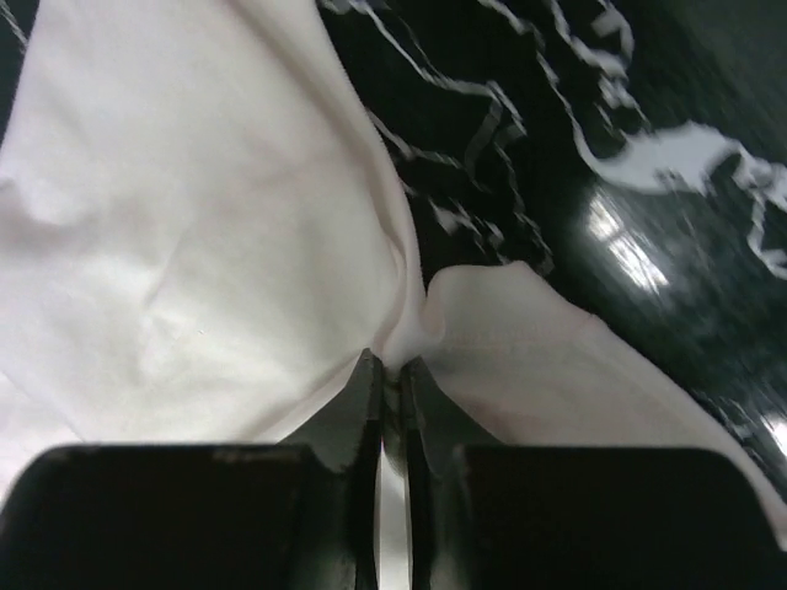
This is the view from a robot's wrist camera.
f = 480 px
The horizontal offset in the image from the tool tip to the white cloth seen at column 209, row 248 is 5.5 centimeters left.
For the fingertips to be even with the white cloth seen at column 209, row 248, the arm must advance 2.5 centimeters.
